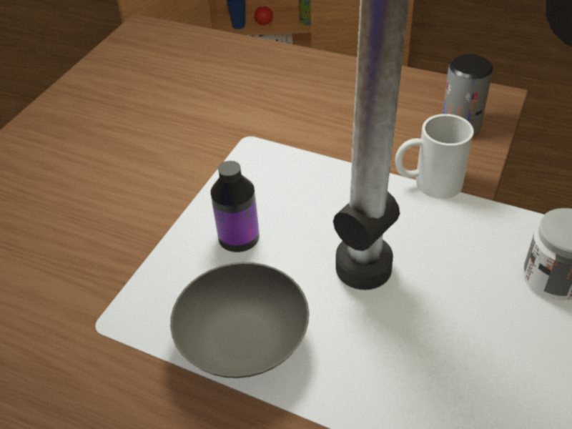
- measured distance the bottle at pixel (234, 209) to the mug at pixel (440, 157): 30.0 cm
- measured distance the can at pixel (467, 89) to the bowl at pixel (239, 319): 49.7 cm
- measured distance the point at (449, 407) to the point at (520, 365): 10.7 cm
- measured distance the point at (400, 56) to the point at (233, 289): 37.8 cm
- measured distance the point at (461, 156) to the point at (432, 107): 23.5 cm
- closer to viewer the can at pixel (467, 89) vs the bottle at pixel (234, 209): The bottle
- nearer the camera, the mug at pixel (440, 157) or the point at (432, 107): The mug at pixel (440, 157)
